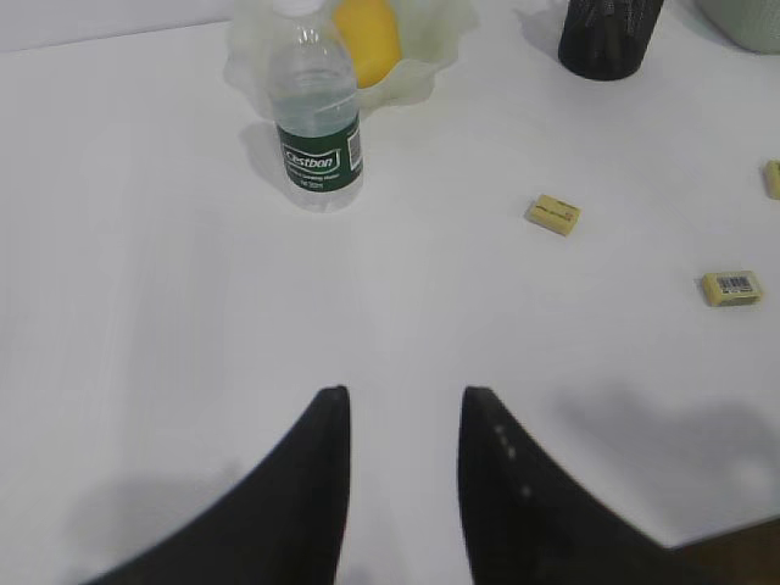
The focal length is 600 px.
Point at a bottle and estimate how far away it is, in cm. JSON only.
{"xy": [312, 84], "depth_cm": 38.0}
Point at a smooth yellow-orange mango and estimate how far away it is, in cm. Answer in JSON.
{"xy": [367, 24], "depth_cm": 52.0}
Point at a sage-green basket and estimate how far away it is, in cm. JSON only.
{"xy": [748, 21], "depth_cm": 55.5}
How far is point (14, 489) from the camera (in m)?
0.34
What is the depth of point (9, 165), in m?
0.51
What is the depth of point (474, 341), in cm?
39.5
